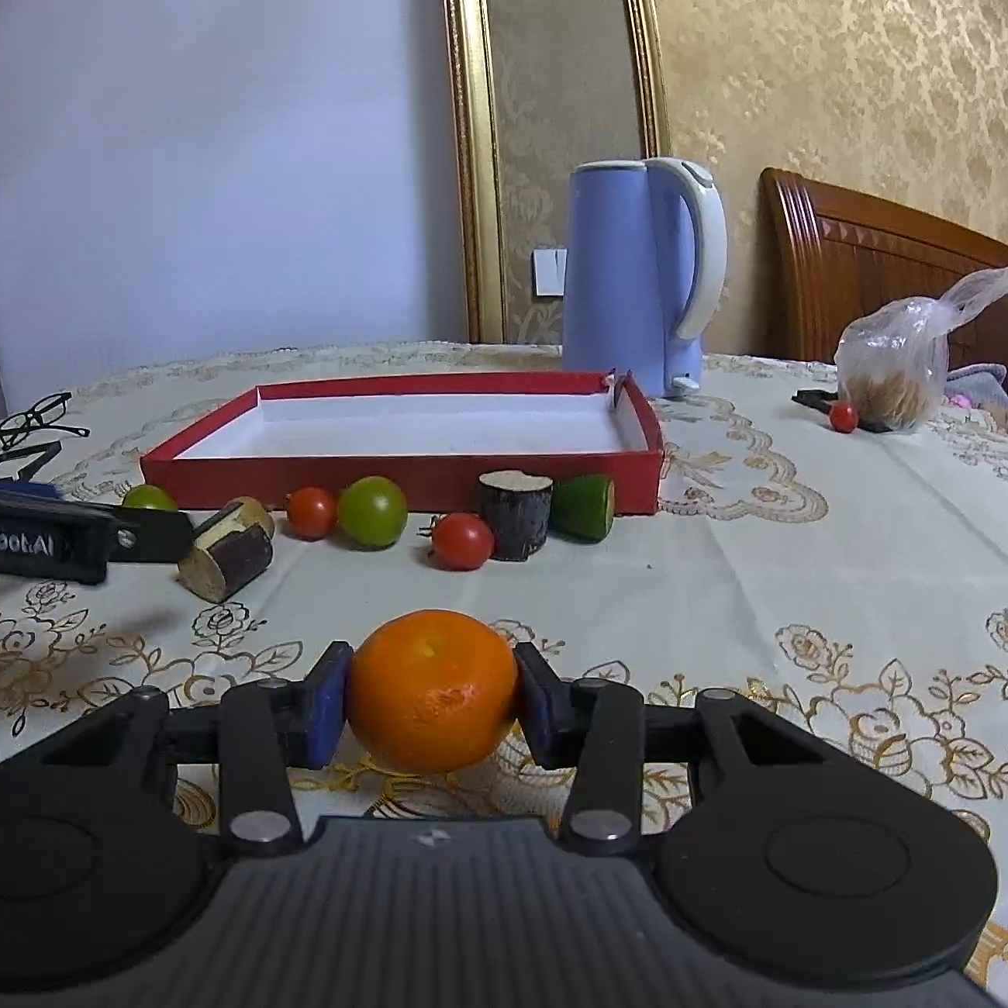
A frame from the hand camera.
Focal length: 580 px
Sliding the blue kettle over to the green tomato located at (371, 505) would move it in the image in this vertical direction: down.
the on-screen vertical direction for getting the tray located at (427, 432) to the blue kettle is up
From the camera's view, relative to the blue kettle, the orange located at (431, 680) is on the left.
